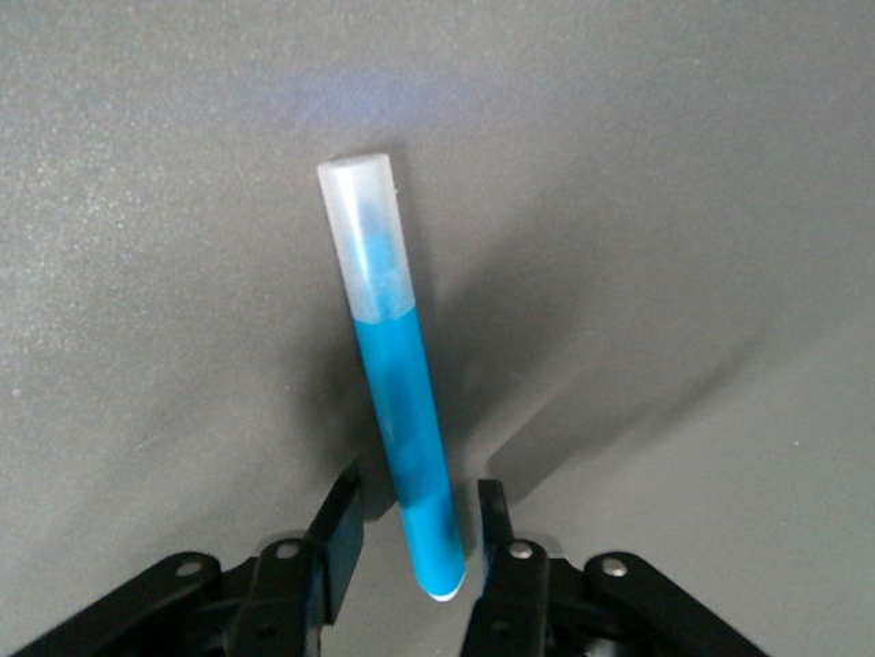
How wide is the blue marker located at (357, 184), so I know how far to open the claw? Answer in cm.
1.4 centimetres
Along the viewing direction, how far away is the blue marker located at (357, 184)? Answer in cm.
10.8 centimetres
